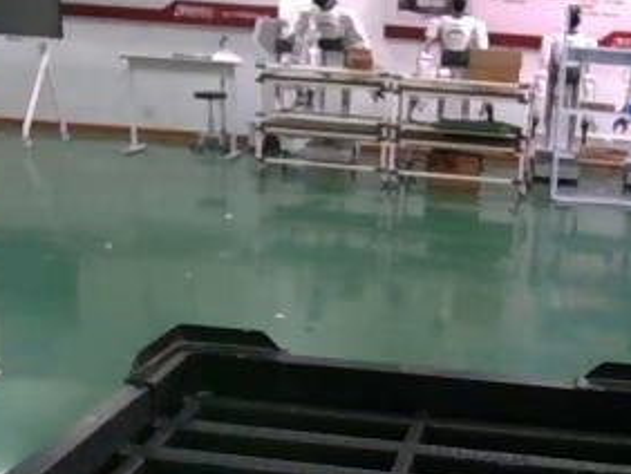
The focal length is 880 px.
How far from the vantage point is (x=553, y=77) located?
6037 millimetres

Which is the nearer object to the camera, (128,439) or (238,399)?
(128,439)

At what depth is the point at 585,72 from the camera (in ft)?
20.24

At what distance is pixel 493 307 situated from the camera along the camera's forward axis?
376.9 cm

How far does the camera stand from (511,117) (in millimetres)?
6124

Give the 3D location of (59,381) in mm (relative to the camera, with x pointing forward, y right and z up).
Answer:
(2888, -791, -459)

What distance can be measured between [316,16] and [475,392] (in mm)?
6208

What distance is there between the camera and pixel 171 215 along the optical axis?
17.425 feet

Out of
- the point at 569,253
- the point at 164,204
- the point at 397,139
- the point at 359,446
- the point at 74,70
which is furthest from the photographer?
the point at 74,70

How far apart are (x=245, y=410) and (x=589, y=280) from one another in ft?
13.04

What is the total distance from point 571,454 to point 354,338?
2834mm

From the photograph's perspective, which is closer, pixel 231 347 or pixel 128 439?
pixel 128 439

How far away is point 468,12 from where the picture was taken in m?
6.63

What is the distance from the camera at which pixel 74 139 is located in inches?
293.98

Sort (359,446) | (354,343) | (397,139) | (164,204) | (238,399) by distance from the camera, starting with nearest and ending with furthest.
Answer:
(359,446), (238,399), (354,343), (164,204), (397,139)

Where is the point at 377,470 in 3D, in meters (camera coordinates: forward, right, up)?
(0.485, 0.034, -0.131)

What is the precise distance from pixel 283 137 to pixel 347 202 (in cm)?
103.7

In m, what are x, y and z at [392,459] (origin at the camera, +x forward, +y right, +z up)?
(0.489, 0.043, -0.126)

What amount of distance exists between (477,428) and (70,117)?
7.33 metres

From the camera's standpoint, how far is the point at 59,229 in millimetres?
4894

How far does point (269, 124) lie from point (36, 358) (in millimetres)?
3595

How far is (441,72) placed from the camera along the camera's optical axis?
6100mm

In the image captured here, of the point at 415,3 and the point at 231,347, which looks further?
the point at 415,3
